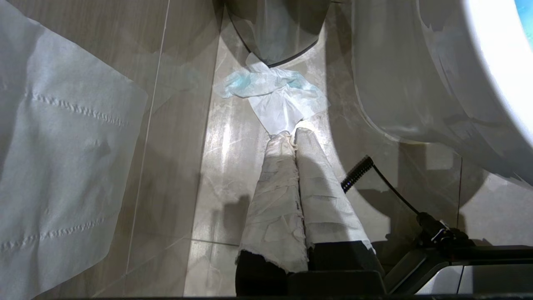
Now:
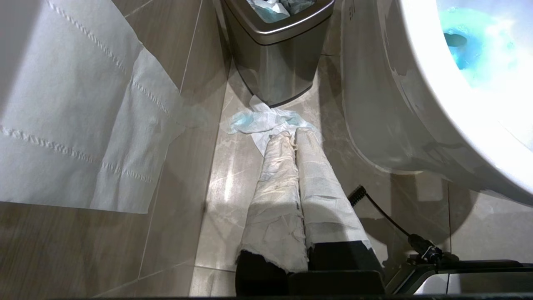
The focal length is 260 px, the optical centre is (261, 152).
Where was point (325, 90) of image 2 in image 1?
[332, 46]
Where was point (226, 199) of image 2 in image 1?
[223, 170]
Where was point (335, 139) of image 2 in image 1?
[343, 104]
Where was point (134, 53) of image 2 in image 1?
[22, 45]
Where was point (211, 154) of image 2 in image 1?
[204, 121]
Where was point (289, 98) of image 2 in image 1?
[291, 56]
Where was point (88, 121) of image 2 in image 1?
out of view
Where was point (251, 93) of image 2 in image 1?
[248, 50]
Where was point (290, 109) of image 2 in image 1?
[292, 69]
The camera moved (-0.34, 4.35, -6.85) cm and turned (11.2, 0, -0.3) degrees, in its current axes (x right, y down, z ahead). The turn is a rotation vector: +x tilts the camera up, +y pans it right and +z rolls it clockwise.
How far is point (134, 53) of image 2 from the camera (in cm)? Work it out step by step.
In image 1: (22, 45)
Lens distortion: small
Corrected for the turn = (22, 45) rotated by (-11.2, 0, 0.3) degrees = (36, 100)
Disparity in x = 36 − 134 = -98 px
Pixels from centre = 36 − 261 = -225 px
Depth = (focal length × move right − pixels from centre × move ahead) / disparity = (260 × (-0.34) − (-225) × (-6.85)) / (-98) = (-88.4 − 1541.25) / (-98) = -1629.65 / (-98) = 16.6 cm
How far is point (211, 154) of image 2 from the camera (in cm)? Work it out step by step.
In image 1: (204, 121)
Lens distortion: small
Corrected for the turn = (204, 121) rotated by (-11.2, 0, 0.3) degrees = (204, 172)
Disparity in y = 172 − 154 = 18 px
Pixels from centre = 172 − 152 = 20 px
Depth = (focal length × move down − pixels from centre × move ahead) / disparity = (260 × 4.35 − 20 × (-6.85)) / 18 = (1131 − (-137)) / 18 = 1268 / 18 = 70.4 cm
